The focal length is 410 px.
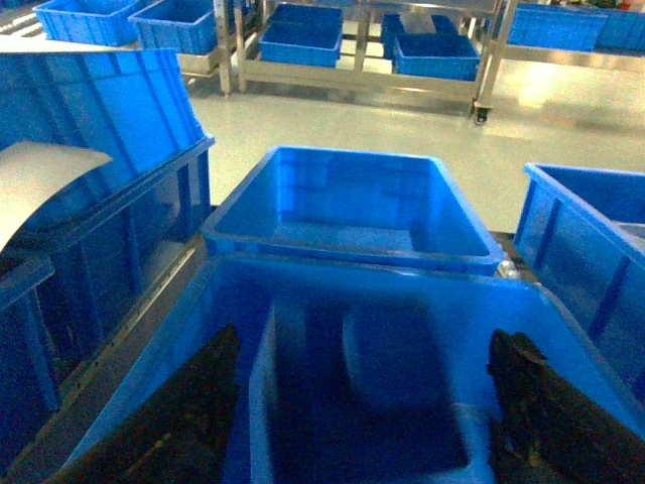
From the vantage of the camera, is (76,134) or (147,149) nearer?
(76,134)

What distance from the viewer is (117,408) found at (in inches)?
8.95

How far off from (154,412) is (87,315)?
1.390 feet

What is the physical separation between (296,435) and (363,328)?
0.116m

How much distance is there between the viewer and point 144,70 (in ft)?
1.886

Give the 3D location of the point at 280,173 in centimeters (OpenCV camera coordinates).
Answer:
(-9.8, -15.3, 79.3)

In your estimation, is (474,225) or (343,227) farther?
(343,227)

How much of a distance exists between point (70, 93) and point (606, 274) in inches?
26.28

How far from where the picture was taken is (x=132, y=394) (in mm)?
235

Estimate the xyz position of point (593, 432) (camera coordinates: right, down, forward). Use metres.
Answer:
(0.043, 0.030, 0.067)

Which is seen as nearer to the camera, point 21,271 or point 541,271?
point 21,271

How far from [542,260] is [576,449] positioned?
0.711m

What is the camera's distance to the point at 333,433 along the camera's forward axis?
38.2cm

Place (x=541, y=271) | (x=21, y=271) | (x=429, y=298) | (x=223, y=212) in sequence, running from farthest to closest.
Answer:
(x=541, y=271), (x=223, y=212), (x=429, y=298), (x=21, y=271)

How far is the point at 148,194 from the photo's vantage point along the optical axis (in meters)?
0.543

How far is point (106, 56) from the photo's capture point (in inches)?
19.43

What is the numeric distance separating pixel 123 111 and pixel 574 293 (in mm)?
667

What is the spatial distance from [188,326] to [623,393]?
0.307m

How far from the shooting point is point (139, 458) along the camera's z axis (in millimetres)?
62

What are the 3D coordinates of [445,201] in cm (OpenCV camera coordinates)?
(17.9, -8.1, 63.8)

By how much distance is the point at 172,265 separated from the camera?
0.642m

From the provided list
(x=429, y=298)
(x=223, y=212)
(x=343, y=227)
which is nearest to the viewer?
(x=429, y=298)

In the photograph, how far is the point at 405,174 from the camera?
2.565 feet
